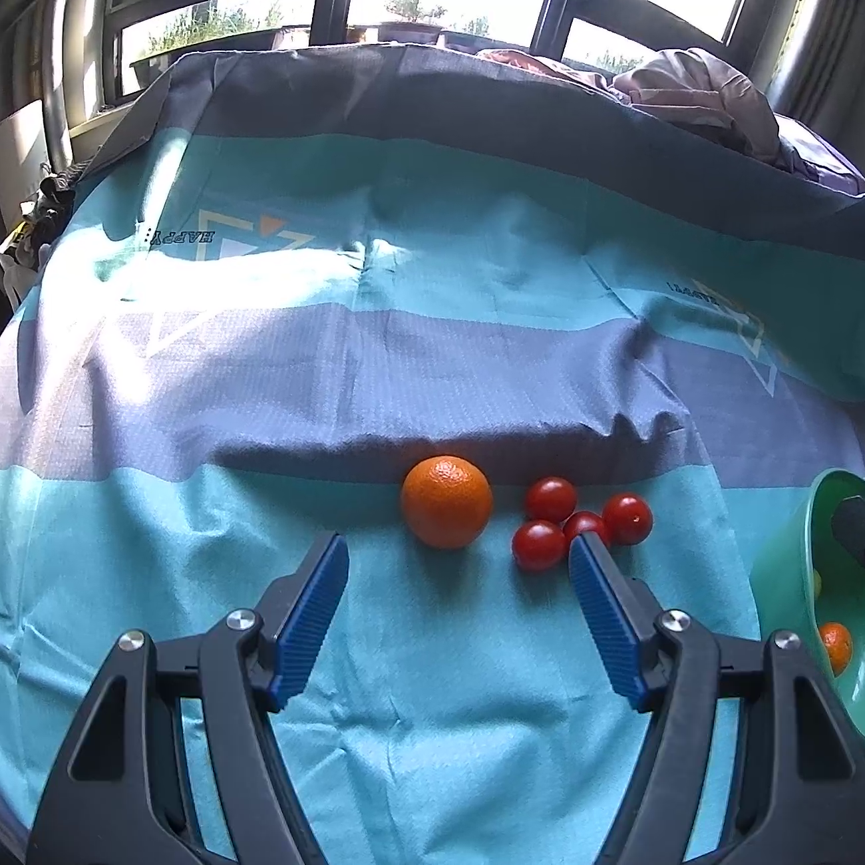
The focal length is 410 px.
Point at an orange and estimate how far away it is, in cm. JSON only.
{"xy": [446, 500], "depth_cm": 18.3}
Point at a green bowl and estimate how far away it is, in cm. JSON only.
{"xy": [789, 605], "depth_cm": 14.9}
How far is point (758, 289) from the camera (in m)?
0.46
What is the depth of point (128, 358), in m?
0.23
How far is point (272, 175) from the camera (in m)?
0.34
